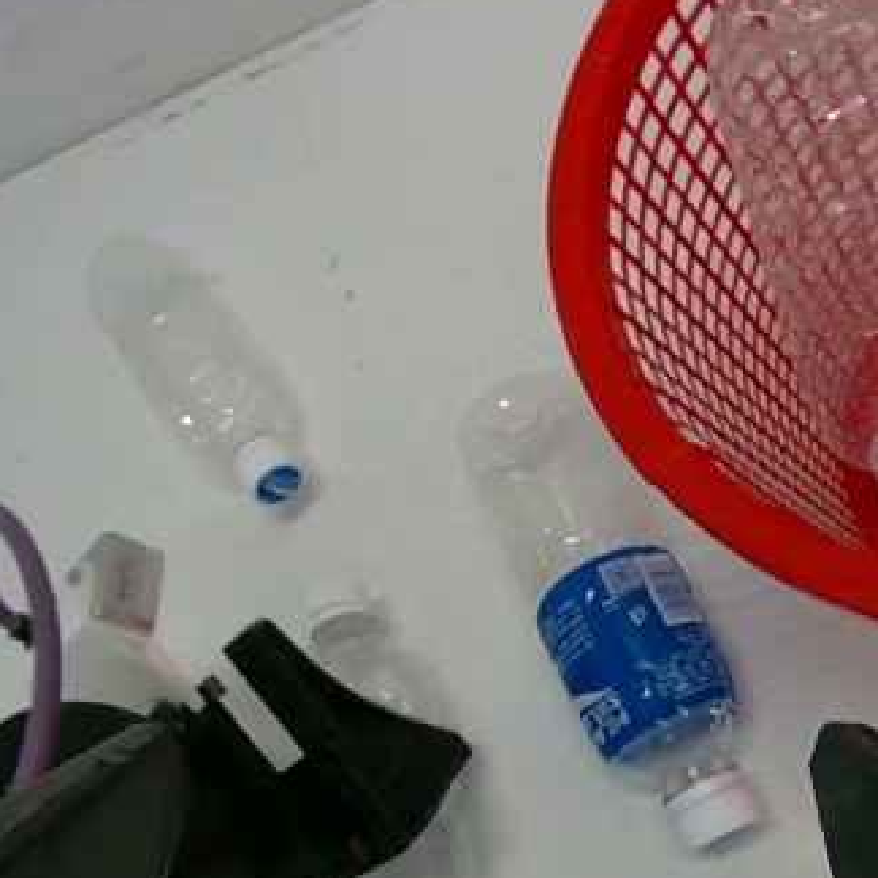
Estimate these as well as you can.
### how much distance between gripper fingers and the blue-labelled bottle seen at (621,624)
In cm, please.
25.9 centimetres.

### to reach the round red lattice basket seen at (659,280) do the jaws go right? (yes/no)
Yes.

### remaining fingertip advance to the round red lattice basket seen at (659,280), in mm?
190 millimetres.

